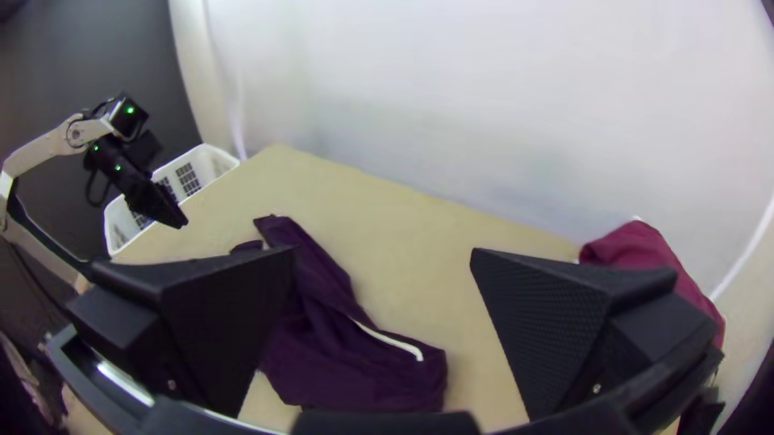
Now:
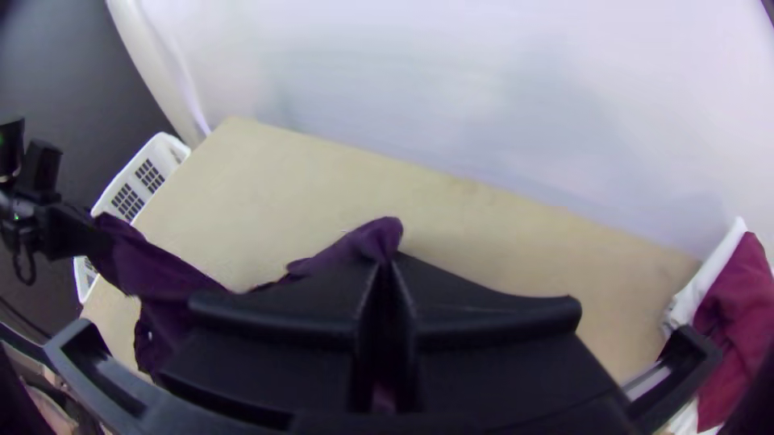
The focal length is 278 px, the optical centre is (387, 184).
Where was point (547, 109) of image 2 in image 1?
[491, 152]
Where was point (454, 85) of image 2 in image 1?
[436, 137]
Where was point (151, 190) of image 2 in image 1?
[185, 189]
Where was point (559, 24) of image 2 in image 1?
[496, 101]
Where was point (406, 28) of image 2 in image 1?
[412, 100]
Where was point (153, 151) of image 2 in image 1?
[195, 157]
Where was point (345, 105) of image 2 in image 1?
[366, 146]
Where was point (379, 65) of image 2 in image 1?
[393, 121]
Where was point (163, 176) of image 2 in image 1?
[198, 180]
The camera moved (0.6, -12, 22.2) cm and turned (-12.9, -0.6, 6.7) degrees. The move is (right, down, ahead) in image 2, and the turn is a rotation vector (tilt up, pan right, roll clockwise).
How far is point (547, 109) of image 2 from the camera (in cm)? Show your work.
Same point in image 1: (491, 152)
Lens distortion: too large to triangulate
Estimated depth ≈ 29.9 cm
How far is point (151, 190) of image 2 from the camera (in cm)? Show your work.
Same point in image 1: (185, 189)
Lens distortion: too large to triangulate
Estimated depth ≈ 74.5 cm
